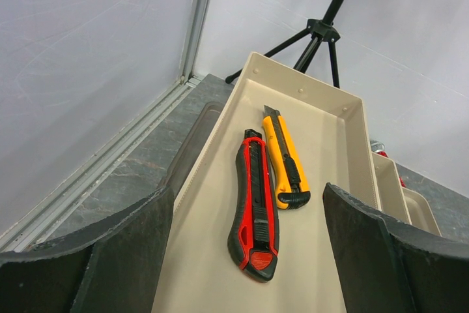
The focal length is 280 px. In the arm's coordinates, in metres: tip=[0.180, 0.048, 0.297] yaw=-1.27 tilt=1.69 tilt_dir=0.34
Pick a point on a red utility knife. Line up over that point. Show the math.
Red utility knife: at (253, 240)
Spot straight below the gripper: (210, 264)
Gap right in the picture ≈ 0.027 m
Gap up in the picture ≈ 0.016 m
Picture right, in the arm's axes = (cos(yaw), sin(yaw)) = (cos(-1.27), sin(-1.27)) = (0.296, -0.955)
Picture up, in the arm's axes = (-sin(yaw), cos(yaw)) = (0.955, 0.296)
Move = gap right × picture right + gap up × picture up = 0.027 × (0.296, -0.955) + 0.016 × (0.955, 0.296) = (0.023, -0.021) m
New position = tip + move = (0.180, 0.048) + (0.023, -0.021) = (0.203, 0.027) m
Distance to move = √(0.023² + (-0.021)²) = 0.031 m
Lined up before moving (within 0.02 m)? 0.031 ≥ 0.02, so no
